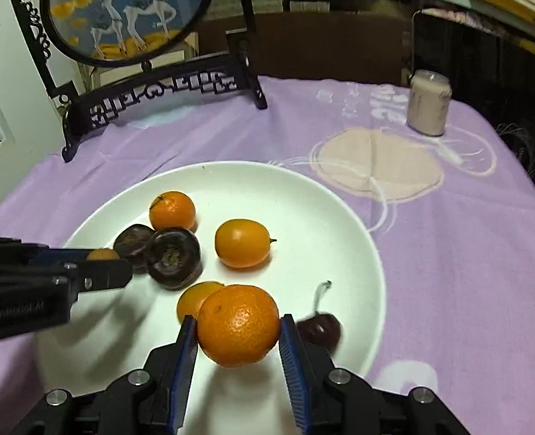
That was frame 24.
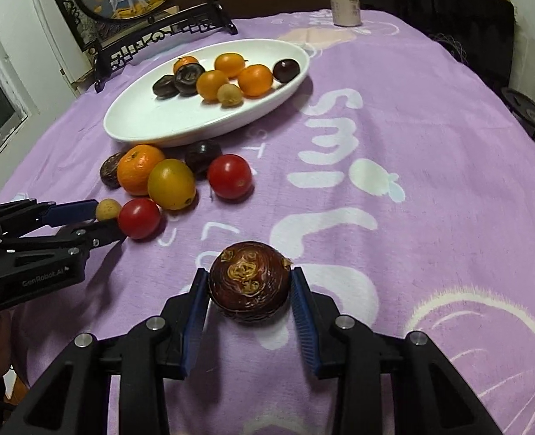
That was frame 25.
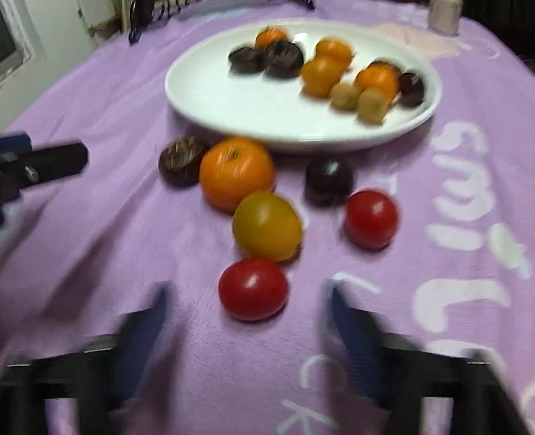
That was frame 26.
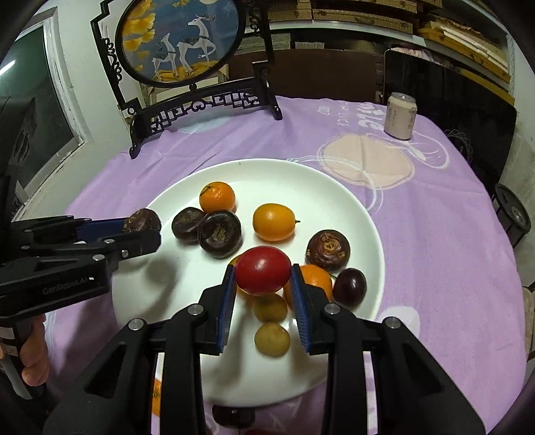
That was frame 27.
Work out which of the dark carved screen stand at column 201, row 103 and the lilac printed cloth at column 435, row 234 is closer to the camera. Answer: The lilac printed cloth
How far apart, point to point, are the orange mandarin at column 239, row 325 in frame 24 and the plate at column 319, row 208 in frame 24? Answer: 14.5 cm
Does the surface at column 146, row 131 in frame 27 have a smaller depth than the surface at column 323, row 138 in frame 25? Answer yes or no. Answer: No
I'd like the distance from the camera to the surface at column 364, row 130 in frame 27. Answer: 36.2 cm
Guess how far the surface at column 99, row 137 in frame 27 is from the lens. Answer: 92.1 cm
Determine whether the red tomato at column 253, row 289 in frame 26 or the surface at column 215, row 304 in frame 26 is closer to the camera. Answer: The red tomato at column 253, row 289 in frame 26
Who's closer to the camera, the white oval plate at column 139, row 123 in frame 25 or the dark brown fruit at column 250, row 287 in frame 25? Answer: The dark brown fruit
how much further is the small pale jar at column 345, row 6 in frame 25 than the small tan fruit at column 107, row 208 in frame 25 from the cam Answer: 20.4 cm
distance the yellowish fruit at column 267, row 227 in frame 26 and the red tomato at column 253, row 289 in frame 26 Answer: 3.1 cm
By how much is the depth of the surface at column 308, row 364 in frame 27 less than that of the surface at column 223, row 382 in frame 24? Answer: 3.6 cm
